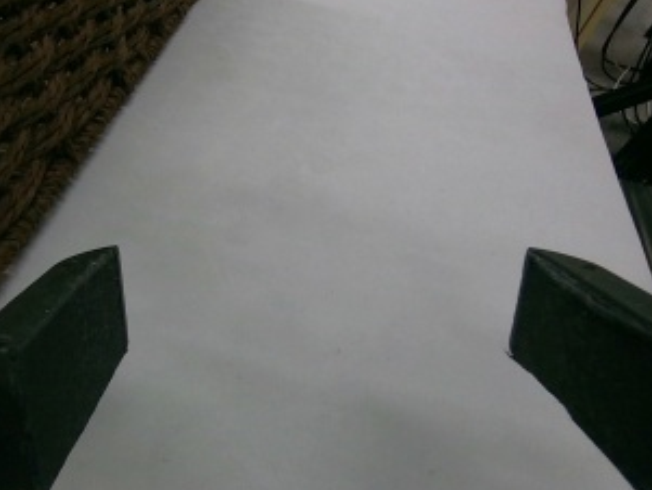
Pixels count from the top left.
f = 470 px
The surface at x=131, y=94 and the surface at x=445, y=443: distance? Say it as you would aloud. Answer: Twenty centimetres.
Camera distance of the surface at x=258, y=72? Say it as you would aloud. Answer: Twenty-five centimetres.
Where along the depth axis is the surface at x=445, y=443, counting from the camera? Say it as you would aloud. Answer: Fifteen centimetres.
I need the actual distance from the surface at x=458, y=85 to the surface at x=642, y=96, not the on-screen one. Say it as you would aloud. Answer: Ninety-nine centimetres.
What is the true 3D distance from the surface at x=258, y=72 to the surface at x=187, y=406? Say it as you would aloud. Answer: Eighteen centimetres.
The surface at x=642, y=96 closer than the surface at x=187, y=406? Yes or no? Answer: No.
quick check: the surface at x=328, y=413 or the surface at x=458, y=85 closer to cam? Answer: The surface at x=328, y=413.
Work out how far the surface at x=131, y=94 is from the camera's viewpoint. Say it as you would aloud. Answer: Twenty-two centimetres.
